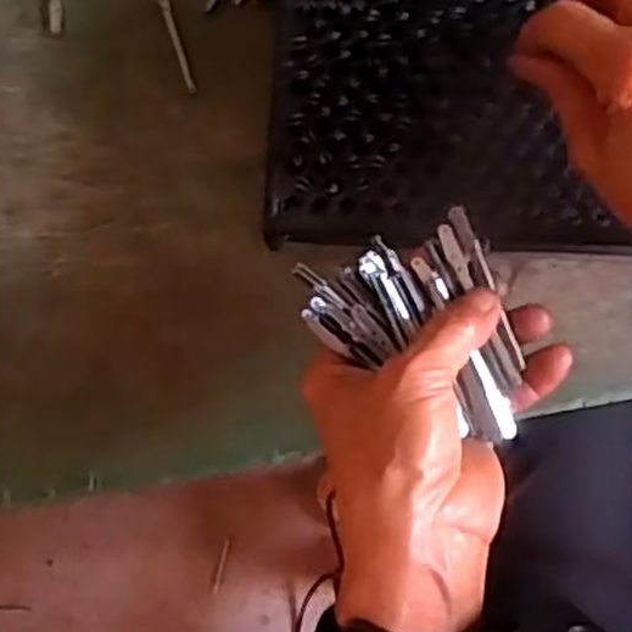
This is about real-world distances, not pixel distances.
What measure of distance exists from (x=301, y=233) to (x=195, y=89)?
0.124m

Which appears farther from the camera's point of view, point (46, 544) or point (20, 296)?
point (46, 544)

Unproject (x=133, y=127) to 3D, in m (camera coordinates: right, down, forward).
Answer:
(-0.097, -0.100, 0.460)

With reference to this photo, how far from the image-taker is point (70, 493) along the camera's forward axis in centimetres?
44.4

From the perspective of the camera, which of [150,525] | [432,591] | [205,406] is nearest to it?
[432,591]

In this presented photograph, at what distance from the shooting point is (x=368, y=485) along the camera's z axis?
0.971ft

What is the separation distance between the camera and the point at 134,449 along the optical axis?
435 millimetres

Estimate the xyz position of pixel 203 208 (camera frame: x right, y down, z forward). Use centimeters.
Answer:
(-5.8, -5.6, 45.3)

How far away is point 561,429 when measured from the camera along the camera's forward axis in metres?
0.452

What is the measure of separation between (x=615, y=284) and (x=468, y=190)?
104 millimetres

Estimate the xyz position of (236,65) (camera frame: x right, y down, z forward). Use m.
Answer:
(-0.042, -0.133, 0.457)

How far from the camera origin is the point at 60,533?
3.381 ft

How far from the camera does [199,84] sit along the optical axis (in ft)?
1.501

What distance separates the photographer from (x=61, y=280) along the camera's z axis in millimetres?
455

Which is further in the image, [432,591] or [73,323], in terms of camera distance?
[73,323]

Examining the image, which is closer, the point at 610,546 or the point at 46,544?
the point at 610,546

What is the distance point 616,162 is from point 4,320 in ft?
1.027

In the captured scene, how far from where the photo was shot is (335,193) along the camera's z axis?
36.5cm

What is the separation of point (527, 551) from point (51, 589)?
0.764 m

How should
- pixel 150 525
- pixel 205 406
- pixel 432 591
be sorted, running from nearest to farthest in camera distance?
pixel 432 591 → pixel 205 406 → pixel 150 525

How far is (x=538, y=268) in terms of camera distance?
1.413 ft

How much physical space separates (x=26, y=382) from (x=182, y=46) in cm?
19.5

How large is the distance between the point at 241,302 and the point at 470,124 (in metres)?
0.148
